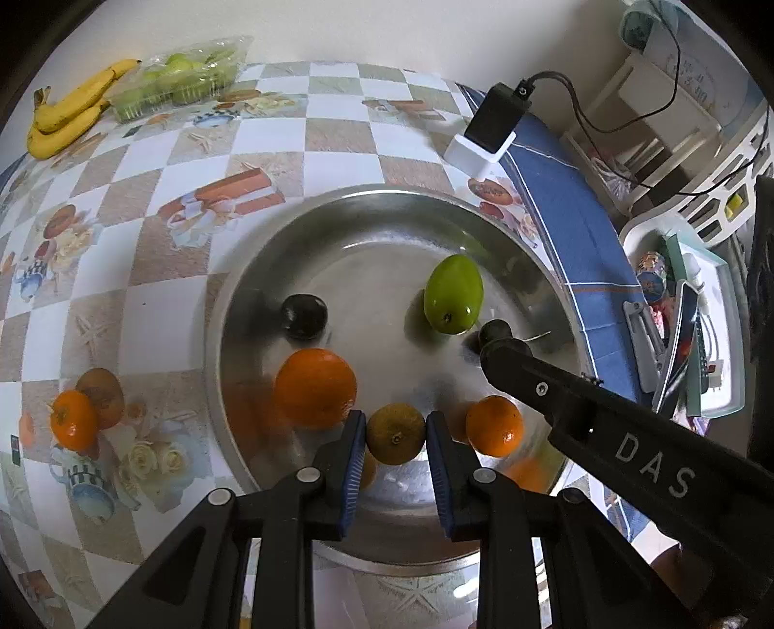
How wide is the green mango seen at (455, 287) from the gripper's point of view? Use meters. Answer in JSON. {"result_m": 0.034}
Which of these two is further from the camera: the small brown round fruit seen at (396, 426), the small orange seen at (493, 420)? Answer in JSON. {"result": "small orange"}
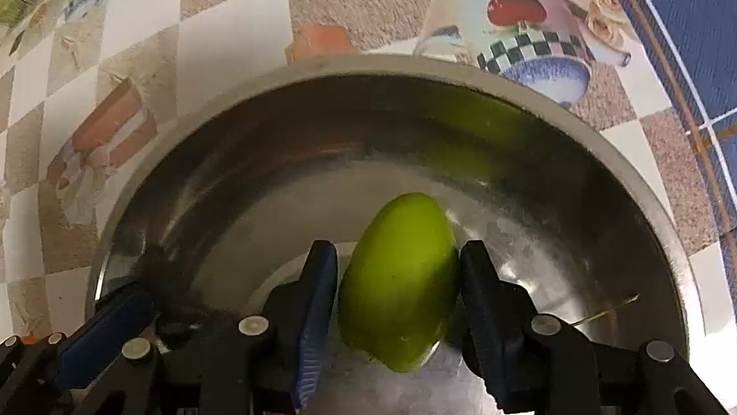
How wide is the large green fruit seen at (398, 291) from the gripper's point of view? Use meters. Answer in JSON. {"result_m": 0.034}
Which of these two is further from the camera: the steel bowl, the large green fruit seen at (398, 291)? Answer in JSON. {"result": "steel bowl"}
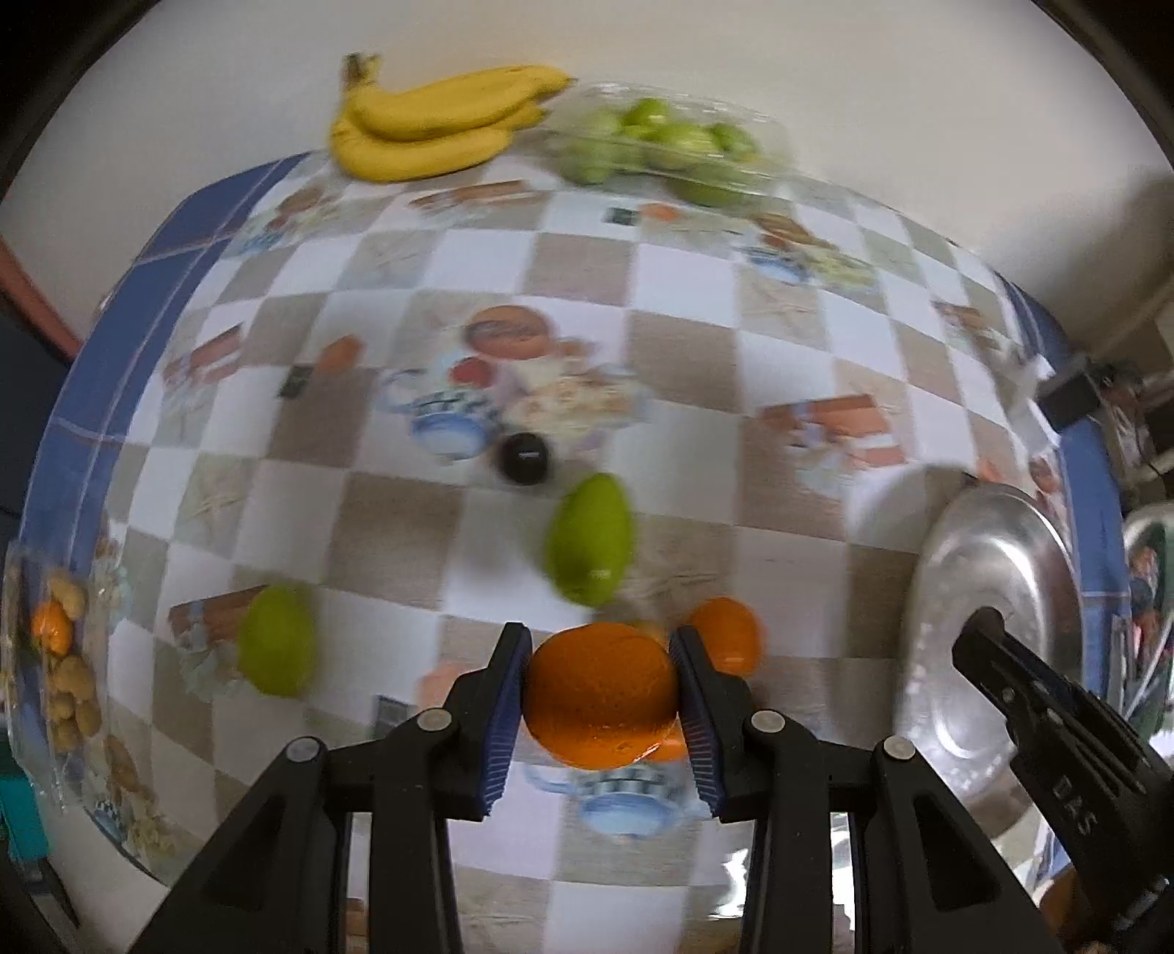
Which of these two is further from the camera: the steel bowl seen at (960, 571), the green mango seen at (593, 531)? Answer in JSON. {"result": "steel bowl"}
